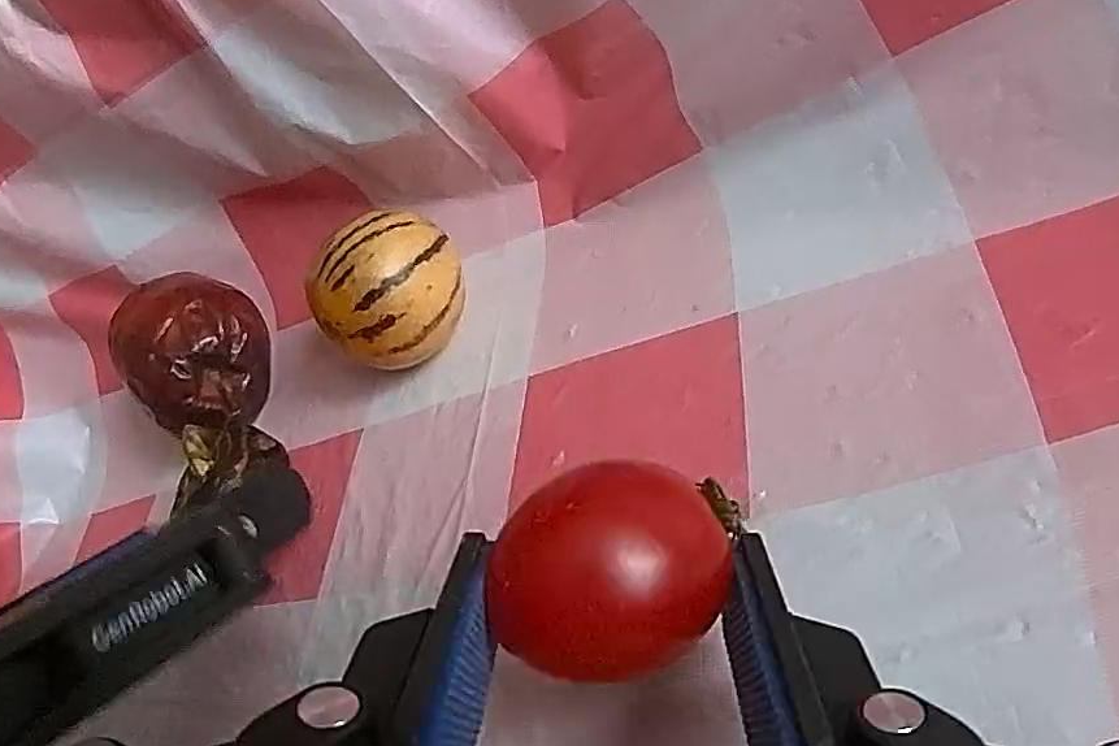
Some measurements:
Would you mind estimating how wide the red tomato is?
33 millimetres
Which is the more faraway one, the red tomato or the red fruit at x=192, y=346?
the red fruit
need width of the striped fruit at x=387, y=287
44 millimetres
